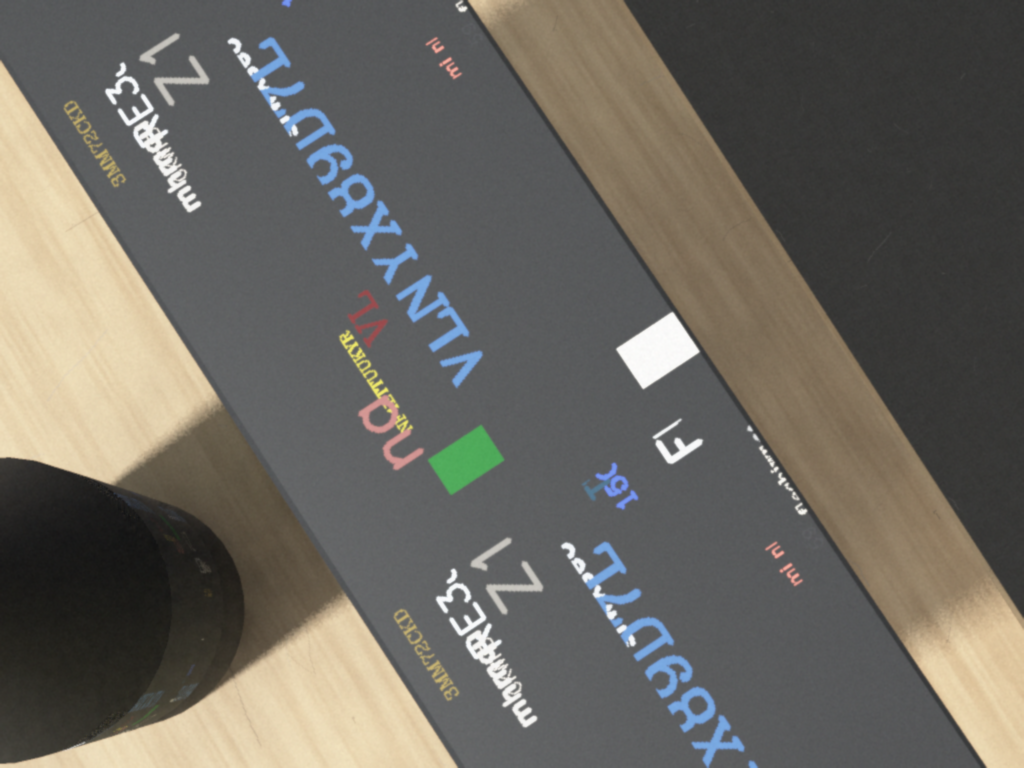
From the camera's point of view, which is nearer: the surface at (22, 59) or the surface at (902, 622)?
Closer: the surface at (22, 59)
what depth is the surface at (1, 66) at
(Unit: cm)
That's 54.7 centimeters.
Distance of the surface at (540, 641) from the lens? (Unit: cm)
Around 24.6 centimeters.
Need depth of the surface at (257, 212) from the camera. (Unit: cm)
It's 25.2 centimeters away.
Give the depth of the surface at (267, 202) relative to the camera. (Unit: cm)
That's 25.2 centimeters.
